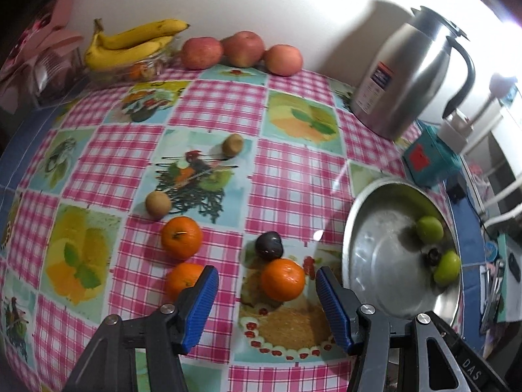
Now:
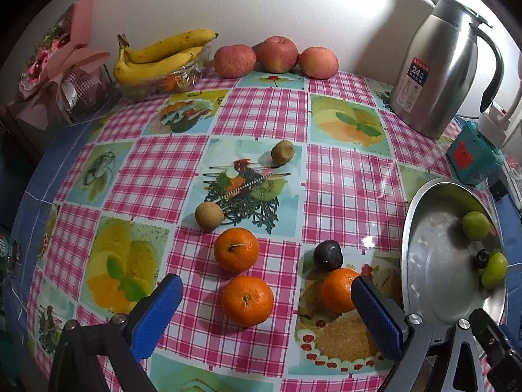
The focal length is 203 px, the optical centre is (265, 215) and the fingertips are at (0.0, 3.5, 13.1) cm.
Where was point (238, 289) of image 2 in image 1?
[180, 275]
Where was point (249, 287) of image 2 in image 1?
[190, 273]
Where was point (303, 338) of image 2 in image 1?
[246, 326]
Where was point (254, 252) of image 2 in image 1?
[197, 240]
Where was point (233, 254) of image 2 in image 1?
[177, 241]
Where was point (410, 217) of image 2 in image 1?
[355, 213]
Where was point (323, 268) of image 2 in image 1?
[264, 258]
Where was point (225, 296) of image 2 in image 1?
[170, 282]
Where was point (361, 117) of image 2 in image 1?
[317, 115]
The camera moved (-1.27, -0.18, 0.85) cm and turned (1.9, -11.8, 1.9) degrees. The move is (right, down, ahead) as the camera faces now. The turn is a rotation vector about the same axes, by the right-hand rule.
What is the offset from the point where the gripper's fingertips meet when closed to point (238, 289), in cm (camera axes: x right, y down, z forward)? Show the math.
In image 1: (180, 275)
Lens distortion: too large to triangulate
Depth ≈ 13.6 cm
Right of the camera ≈ -1.9 cm
Down from the camera ≈ 5.2 cm
From the fingertips = (right, down, depth) − fingertips = (-1.9, 5.2, 13.6) − (0.0, 3.5, 13.1) = (-1.9, 1.7, 0.5) cm
If I closed now, would that point be between the fingertips? no
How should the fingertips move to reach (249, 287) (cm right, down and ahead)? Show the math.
In image 1: (190, 273)
Lens distortion: too large to triangulate
Depth ≈ 13.6 cm
Right of the camera ≈ -1.1 cm
Down from the camera ≈ 5.0 cm
From the fingertips = (right, down, depth) − fingertips = (-1.1, 5.0, 13.6) − (0.0, 3.5, 13.1) = (-1.1, 1.5, 0.5) cm
If I closed now, would that point be between the fingertips? maybe
